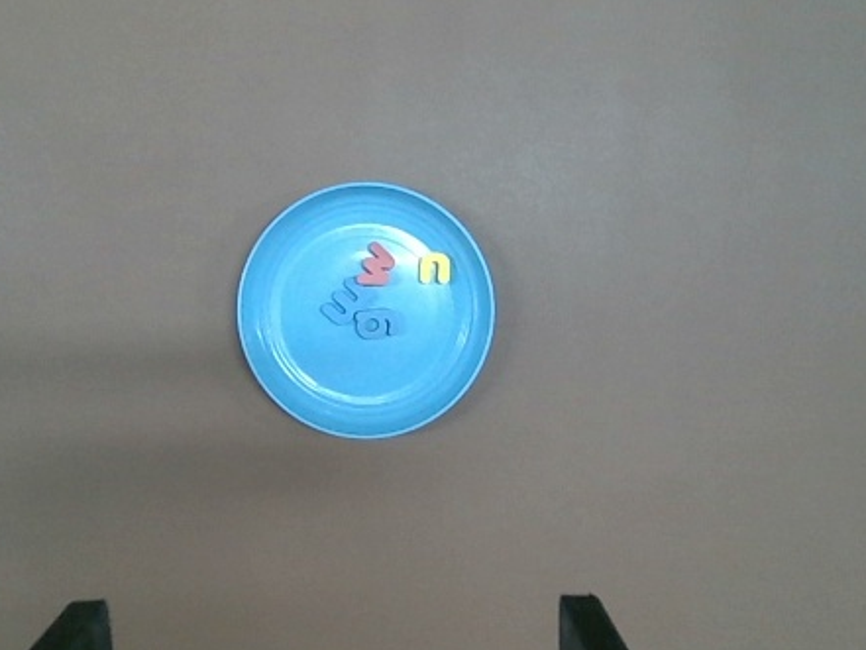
The axial distance from the jaws to the blue plate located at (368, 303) is 0.445 m.
In its own frame, the gripper should go toward the blue plate by 0.000 m to the right and 0.030 m up.
